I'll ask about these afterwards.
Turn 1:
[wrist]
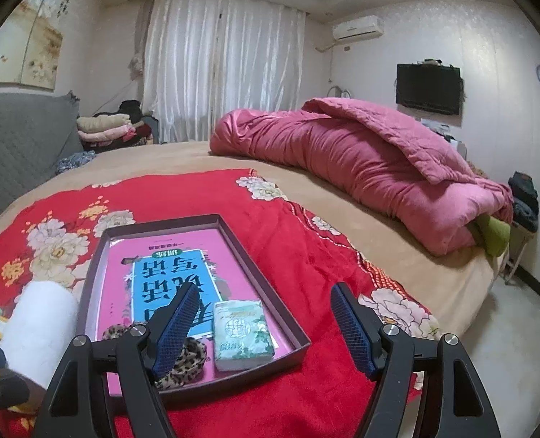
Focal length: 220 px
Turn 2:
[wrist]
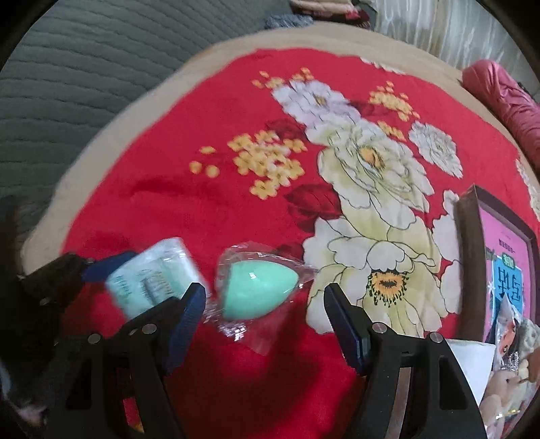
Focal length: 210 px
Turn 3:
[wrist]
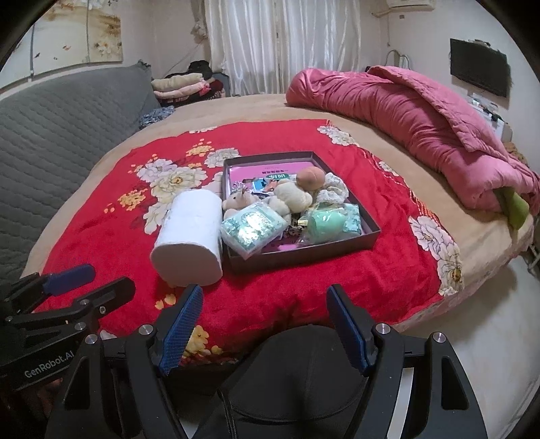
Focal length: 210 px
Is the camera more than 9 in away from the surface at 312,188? Yes
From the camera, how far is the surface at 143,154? About 25.7 in from the camera.
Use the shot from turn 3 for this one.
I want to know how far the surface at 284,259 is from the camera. Looks like 10.7 in.
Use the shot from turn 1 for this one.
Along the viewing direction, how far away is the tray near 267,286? The tray near 267,286 sits about 10.0 in away.
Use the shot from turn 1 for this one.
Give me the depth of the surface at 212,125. 105.7 in from the camera.
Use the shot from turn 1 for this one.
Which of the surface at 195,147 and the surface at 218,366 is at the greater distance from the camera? The surface at 195,147 is more distant.
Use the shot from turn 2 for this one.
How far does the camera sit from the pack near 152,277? Looks like 5.5 in.
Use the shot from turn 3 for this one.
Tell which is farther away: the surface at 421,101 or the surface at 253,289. The farther one is the surface at 421,101.
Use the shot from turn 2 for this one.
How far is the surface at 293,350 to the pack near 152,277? 4.7 in
